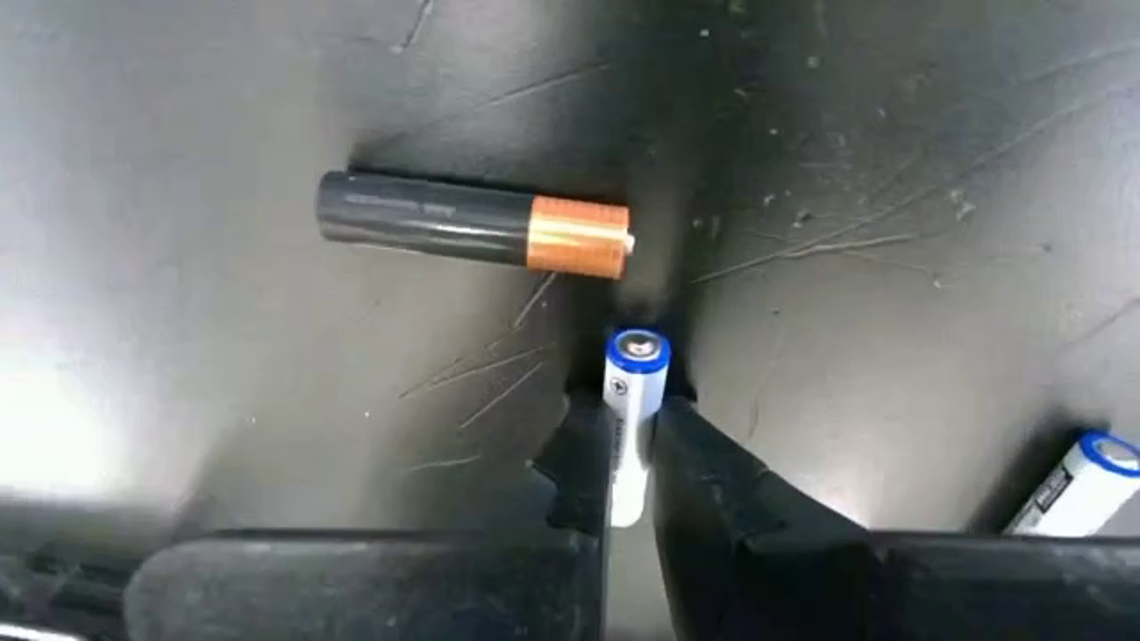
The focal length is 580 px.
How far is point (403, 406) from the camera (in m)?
0.114
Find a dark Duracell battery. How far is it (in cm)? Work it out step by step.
Position in the image: (556, 234)
Opposite edges: (318, 202), (631, 245)
Size in the image = √((631 - 318)² + (245 - 202)²) = 316 px
Actual size ≈ 4.6 cm
Distance = focal length × actual size / size in the image = 580 × 4.6 / 316 = 8.4 cm
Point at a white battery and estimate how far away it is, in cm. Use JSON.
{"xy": [1091, 483], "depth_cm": 10.4}
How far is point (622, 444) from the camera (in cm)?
9.8
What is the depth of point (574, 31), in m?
0.074
